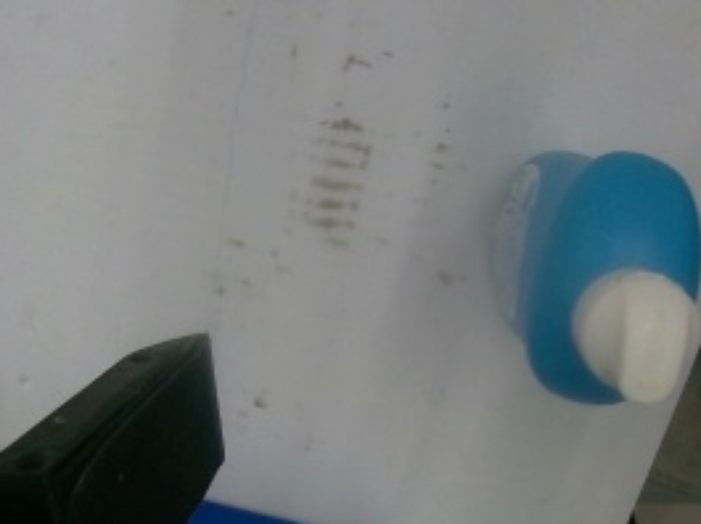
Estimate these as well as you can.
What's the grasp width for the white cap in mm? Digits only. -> 31
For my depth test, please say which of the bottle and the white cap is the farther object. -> bottle
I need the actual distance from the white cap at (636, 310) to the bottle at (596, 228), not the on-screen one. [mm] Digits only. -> 36
